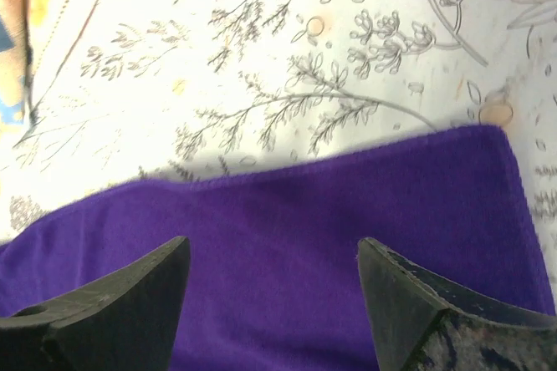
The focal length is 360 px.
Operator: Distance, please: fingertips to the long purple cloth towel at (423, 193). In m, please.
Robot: Approximately 0.080 meters.
